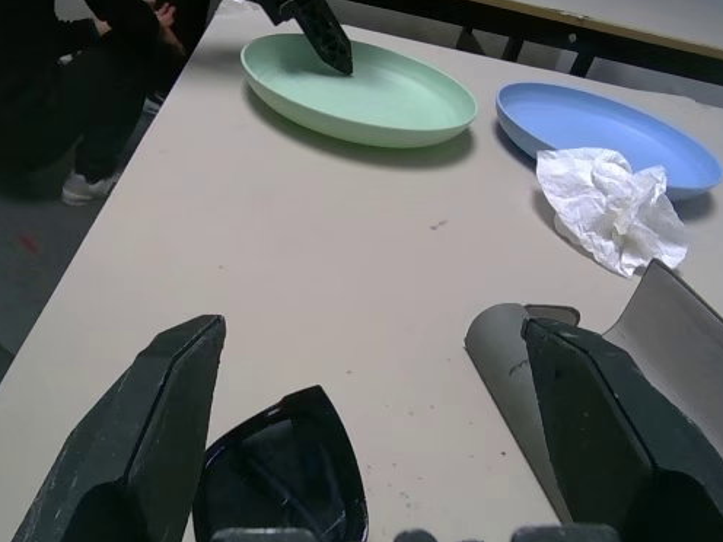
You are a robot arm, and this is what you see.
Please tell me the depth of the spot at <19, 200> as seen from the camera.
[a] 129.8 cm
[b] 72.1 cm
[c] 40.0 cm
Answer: [a]
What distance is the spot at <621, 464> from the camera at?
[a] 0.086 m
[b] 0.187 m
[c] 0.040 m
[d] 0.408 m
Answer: [a]
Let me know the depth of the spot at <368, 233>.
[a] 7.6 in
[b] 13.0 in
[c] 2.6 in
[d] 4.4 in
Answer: [b]
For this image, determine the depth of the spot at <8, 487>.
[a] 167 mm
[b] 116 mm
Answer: [a]
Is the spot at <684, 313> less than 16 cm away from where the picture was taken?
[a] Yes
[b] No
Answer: [b]
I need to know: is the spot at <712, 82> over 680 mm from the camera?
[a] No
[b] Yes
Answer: [b]
